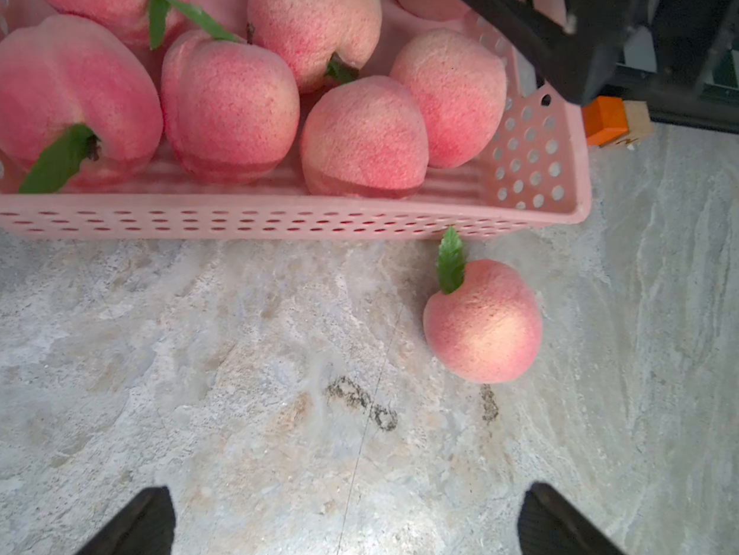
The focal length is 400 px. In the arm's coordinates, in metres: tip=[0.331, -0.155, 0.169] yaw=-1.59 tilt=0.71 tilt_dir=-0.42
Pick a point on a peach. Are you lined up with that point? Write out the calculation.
Peach: pixel (451, 72)
Spot straight below the gripper: (260, 410)
Offset right in the picture: about 0.098 m
Offset up in the picture: about 0.187 m
Picture right, in the arm's axes = (cos(yaw), sin(yaw)) = (cos(-1.59), sin(-1.59)) = (-0.019, -1.000)
Picture up, in the arm's axes = (-sin(yaw), cos(yaw)) = (1.000, -0.019)
Move = offset right * picture right + offset up * picture up = 0.098 * (-0.019, -1.000) + 0.187 * (1.000, -0.019) = (0.185, -0.102) m
Target = tip + move = (0.331, -0.155) + (0.185, -0.102) = (0.516, -0.257) m
Distance to move = sqrt(0.185^2 + (-0.102)^2) = 0.211 m
Lined up (within 0.02 m)? 0.211 >= 0.02, so no
